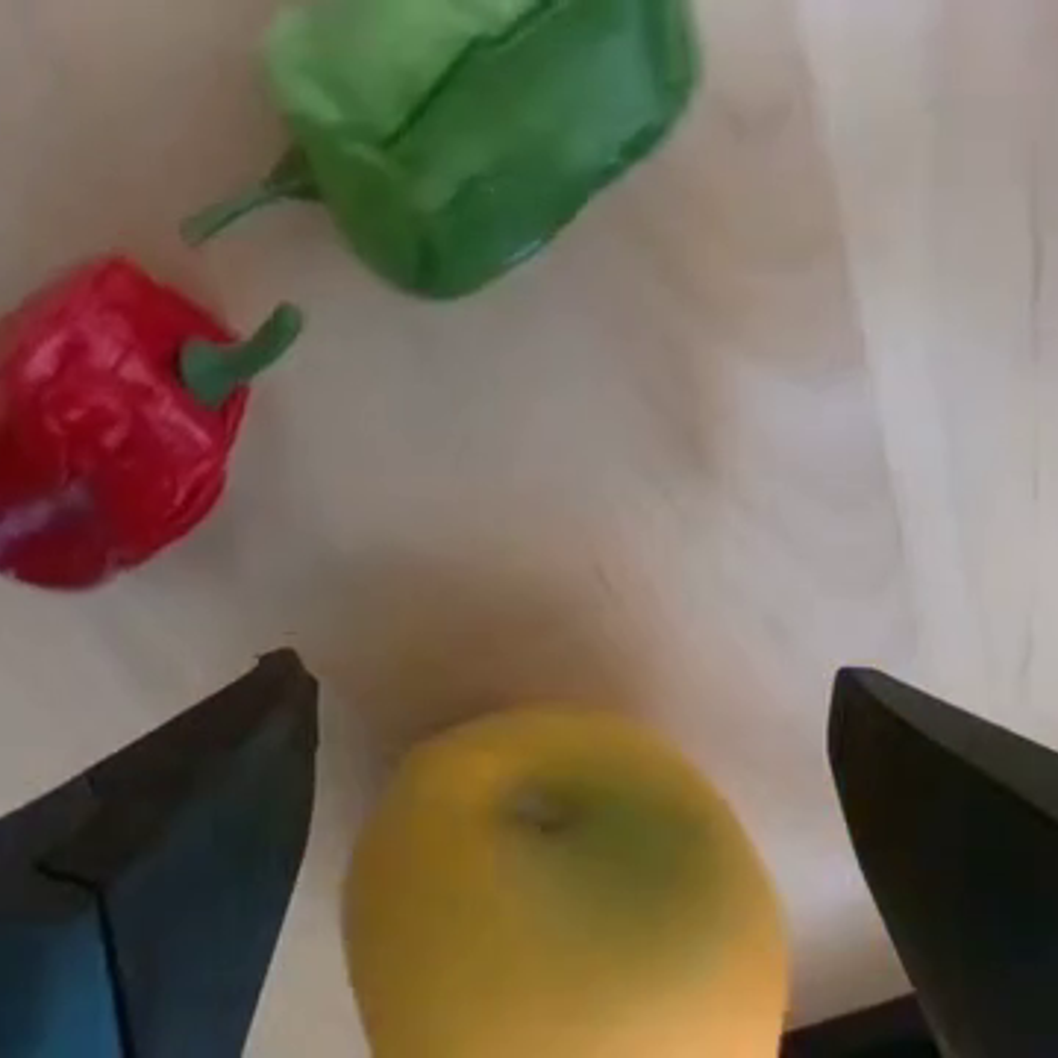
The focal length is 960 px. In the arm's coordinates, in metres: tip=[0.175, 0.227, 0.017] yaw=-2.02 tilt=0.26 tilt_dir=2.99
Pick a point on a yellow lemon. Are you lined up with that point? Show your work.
Yellow lemon: pixel (565, 900)
Where the gripper would land: (571, 592)
Error right in the image: about -0.004 m
Error up in the image: about -0.017 m
Image right, in the arm's axes = (cos(yaw), sin(yaw)) = (cos(-2.02), sin(-2.02)) = (-0.434, -0.901)
Image up, in the arm's axes = (-sin(yaw), cos(yaw)) = (0.901, -0.434)
Move = error right * image right + error up * image up = -0.004 * (-0.434, -0.901) + (-0.017) * (0.901, -0.434) = (-0.014, 0.011) m
Target = tip + move = (0.175, 0.227) + (-0.014, 0.011) = (0.161, 0.238) m
Length of the move = sqrt((-0.014)^2 + 0.011^2) = 0.018 m
Lined up (within 0.02 m)? 0.018 < 0.02, so yes
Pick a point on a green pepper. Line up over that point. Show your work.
Green pepper: pixel (480, 107)
Where the gripper would land: (571, 592)
Error right in the image: about -0.012 m
Error up in the image: about 0.062 m
Image right, in the arm's axes = (cos(yaw), sin(yaw)) = (cos(-2.02), sin(-2.02)) = (-0.434, -0.901)
Image up, in the arm's axes = (-sin(yaw), cos(yaw)) = (0.901, -0.434)
Move = error right * image right + error up * image up = -0.012 * (-0.434, -0.901) + 0.062 * (0.901, -0.434) = (0.061, -0.016) m
Target = tip + move = (0.175, 0.227) + (0.061, -0.016) = (0.236, 0.211) m
Length of the move = sqrt(0.061^2 + (-0.016)^2) = 0.063 m
Lined up to begin with (within 0.02 m)? 0.063 >= 0.02, so no
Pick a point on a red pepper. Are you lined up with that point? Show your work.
Red pepper: pixel (80, 427)
Where the gripper would land: (571, 592)
Error right in the image: about -0.047 m
Error up in the image: about 0.037 m
Image right, in the arm's axes = (cos(yaw), sin(yaw)) = (cos(-2.02), sin(-2.02)) = (-0.434, -0.901)
Image up, in the arm's axes = (-sin(yaw), cos(yaw)) = (0.901, -0.434)
Move = error right * image right + error up * image up = -0.047 * (-0.434, -0.901) + 0.037 * (0.901, -0.434) = (0.054, 0.026) m
Target = tip + move = (0.175, 0.227) + (0.054, 0.026) = (0.229, 0.253) m
Length of the move = sqrt(0.054^2 + 0.026^2) = 0.060 m
Lined up (within 0.02 m)? 0.060 >= 0.02, so no
